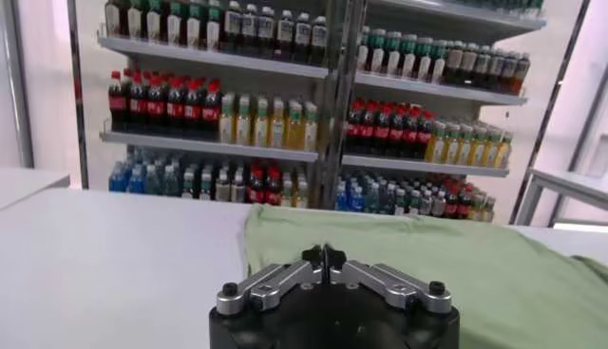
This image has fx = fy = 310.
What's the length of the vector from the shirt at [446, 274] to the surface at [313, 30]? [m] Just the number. 1.16
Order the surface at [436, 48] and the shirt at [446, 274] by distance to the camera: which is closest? shirt at [446, 274]
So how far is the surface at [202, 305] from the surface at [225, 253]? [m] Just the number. 0.10
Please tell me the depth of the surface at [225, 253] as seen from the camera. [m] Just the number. 0.42
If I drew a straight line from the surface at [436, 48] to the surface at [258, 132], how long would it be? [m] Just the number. 0.87
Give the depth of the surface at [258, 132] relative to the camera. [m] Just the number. 1.34
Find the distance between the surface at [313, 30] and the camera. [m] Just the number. 1.30
